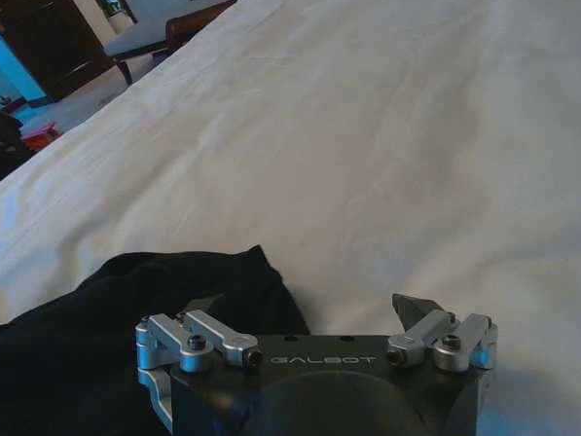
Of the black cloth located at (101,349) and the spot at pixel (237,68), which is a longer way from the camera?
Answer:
The more distant is the spot at pixel (237,68).
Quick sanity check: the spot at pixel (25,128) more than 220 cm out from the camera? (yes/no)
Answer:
Yes.
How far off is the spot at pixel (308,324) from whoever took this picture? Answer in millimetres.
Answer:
Roughly 211 mm from the viewpoint.
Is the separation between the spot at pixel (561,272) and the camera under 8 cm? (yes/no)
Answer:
No.
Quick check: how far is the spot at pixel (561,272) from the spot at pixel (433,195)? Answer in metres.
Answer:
I get 0.084 m.
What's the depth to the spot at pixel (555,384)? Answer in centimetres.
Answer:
14.7 cm from the camera.
